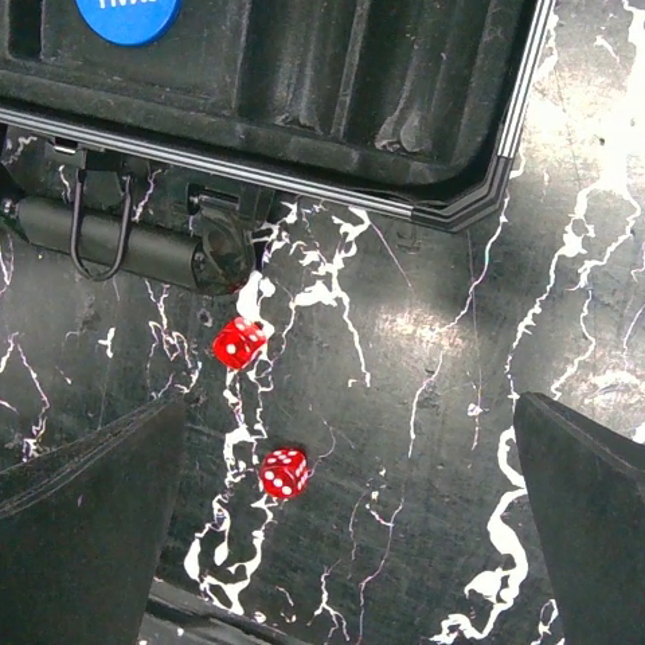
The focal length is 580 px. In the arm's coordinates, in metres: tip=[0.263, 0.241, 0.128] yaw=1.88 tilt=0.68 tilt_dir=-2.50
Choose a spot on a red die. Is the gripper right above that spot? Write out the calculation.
Red die: at (237, 346)
Where the gripper would land: (403, 311)
Gap right in the image ≈ -0.071 m
Gap up in the image ≈ -0.015 m
Image right, in the arm's axes = (cos(yaw), sin(yaw)) = (cos(1.88), sin(1.88)) = (-0.304, 0.953)
Image up, in the arm's axes = (-sin(yaw), cos(yaw)) = (-0.953, -0.304)
Move = gap right × image right + gap up × image up = -0.071 × (-0.304, 0.953) + (-0.015) × (-0.953, -0.304) = (0.036, -0.063) m
Target = tip + move = (0.263, 0.241) + (0.036, -0.063) = (0.299, 0.178) m
Length of the move = √(0.036² + (-0.063)²) = 0.073 m
Lined up (within 0.02 m)? 0.073 ≥ 0.02, so no
